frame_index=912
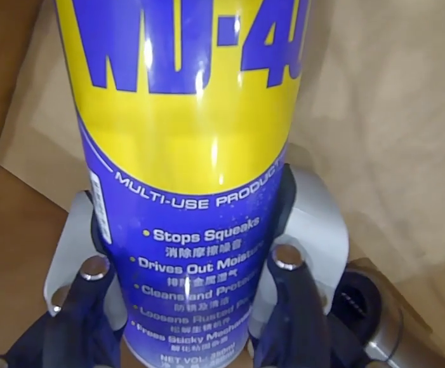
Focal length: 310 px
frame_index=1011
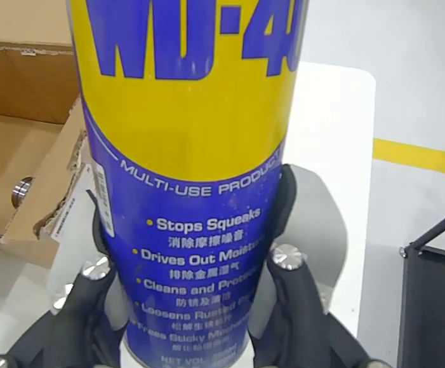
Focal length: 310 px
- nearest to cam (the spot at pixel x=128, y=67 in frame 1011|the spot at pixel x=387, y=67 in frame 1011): The spot at pixel x=128, y=67 in frame 1011.
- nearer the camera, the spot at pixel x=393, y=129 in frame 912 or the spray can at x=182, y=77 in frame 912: The spray can at x=182, y=77 in frame 912.
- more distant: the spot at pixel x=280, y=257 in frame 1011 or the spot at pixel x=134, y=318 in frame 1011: The spot at pixel x=134, y=318 in frame 1011.
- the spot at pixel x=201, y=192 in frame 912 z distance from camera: 75 mm.
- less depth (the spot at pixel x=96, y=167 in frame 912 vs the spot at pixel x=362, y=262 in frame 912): The spot at pixel x=96, y=167 in frame 912.
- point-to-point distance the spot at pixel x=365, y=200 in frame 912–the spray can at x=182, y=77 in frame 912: 104 mm.
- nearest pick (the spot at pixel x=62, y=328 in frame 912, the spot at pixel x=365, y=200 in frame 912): The spot at pixel x=62, y=328 in frame 912.
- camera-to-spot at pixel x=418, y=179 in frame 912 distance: 125 mm.
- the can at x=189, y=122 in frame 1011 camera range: 67 mm.
